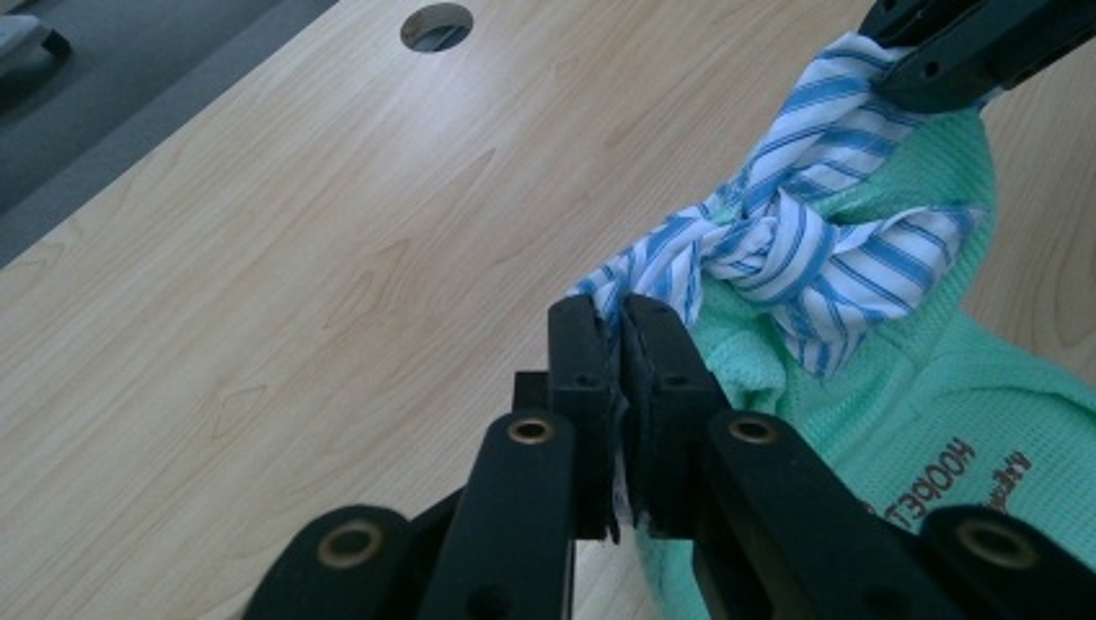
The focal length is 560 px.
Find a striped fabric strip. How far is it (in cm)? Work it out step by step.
Position in the image: (838, 277)
Edge pixels: (738, 174), (879, 322)
Size in pixels = √((879 − 738)² + (322 − 174)²) = 204 px
True size ≈ 4.2 cm
Depth = focal length × true size ÷ size in pixels = 560 × 4.2 ÷ 204 = 11.5 cm
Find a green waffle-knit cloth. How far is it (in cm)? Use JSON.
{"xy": [949, 422], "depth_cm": 20.4}
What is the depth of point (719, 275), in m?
0.105
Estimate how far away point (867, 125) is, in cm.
11.2
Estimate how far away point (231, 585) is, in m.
0.225
